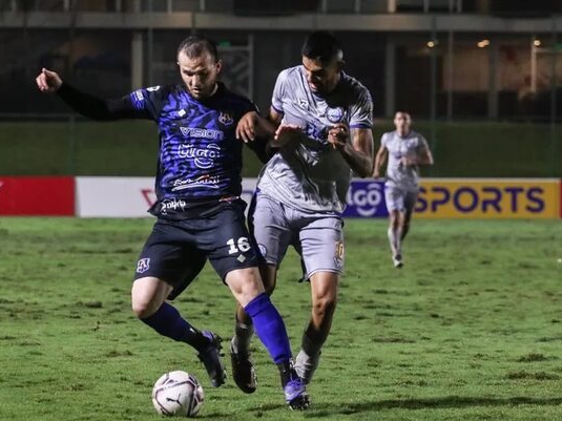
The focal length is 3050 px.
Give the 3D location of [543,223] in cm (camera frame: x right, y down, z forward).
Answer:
(521, 25, 6057)

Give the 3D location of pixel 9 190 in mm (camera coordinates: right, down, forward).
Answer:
(-5451, -401, 61370)

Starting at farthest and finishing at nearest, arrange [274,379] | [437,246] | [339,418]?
1. [437,246]
2. [274,379]
3. [339,418]

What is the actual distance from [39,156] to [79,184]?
14527 millimetres

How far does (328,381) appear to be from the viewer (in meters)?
19.5

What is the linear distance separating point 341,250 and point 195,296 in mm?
13883

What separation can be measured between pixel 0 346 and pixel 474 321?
19.4 ft

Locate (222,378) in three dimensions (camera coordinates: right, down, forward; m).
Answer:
(-0.35, 1.01, 18.34)

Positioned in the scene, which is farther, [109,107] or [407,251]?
[407,251]

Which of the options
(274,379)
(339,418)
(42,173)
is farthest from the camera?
(42,173)

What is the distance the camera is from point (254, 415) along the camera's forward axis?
16750 millimetres

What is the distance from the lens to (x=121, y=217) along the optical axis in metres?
61.5

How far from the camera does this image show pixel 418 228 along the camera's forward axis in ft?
188

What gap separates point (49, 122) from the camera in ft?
250

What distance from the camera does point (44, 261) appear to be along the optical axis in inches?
1596

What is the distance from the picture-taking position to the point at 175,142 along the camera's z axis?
688 inches

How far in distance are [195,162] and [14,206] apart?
145ft

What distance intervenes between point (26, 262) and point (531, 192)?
24495 mm

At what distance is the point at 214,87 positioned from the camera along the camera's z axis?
17562 millimetres

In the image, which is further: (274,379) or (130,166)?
(130,166)

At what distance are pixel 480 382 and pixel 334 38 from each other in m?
3.00

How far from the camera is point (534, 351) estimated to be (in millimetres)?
23142

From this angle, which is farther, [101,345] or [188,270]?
[101,345]
